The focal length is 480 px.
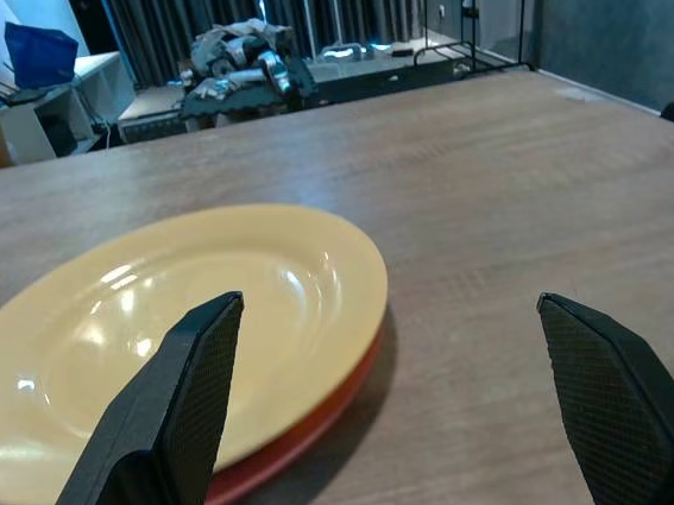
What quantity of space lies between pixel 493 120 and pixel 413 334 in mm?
333

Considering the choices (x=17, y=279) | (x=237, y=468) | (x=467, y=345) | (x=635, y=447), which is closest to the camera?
(x=635, y=447)

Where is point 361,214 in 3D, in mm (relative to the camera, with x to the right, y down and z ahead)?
(18, -28, 352)

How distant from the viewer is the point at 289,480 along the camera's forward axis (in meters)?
0.177

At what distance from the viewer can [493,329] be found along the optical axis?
22.8cm

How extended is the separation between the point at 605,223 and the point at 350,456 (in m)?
0.219

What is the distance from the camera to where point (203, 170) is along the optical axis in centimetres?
48.4

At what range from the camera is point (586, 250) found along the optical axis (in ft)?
0.901

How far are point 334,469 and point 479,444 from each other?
5.4 centimetres

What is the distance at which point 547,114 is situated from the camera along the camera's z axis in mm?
480

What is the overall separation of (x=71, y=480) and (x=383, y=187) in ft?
1.128

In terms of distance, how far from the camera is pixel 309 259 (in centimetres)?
28.0

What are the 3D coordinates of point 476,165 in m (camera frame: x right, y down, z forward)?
(0.116, -0.072, 0.400)

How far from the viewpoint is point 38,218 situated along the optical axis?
1.448 feet

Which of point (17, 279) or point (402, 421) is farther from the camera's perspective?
point (17, 279)

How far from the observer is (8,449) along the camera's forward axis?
0.181 m

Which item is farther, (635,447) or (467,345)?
(467,345)

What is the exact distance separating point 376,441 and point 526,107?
435 millimetres

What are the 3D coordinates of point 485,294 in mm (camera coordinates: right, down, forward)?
(78, 22, 253)

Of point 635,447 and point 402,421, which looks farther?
point 402,421

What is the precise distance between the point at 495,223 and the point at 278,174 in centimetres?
21.3

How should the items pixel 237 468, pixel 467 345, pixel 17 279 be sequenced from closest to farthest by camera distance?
1. pixel 237 468
2. pixel 467 345
3. pixel 17 279

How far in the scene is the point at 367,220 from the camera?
0.343 meters
